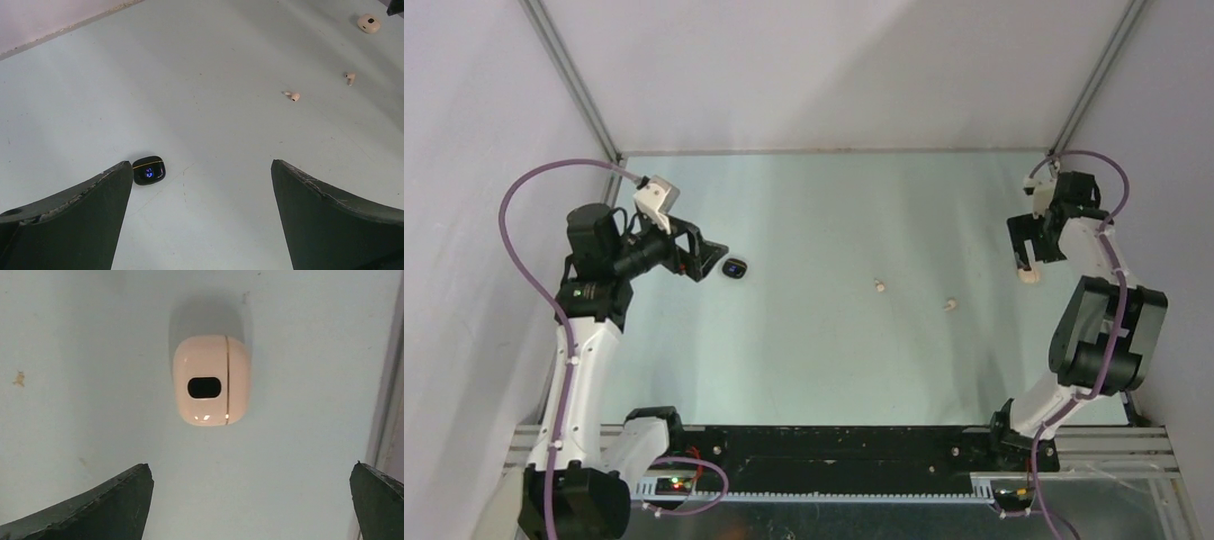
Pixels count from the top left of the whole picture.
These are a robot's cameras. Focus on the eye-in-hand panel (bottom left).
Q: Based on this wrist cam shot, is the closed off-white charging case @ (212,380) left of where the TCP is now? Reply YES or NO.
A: YES
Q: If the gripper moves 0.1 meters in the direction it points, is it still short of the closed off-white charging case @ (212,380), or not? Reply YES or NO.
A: NO
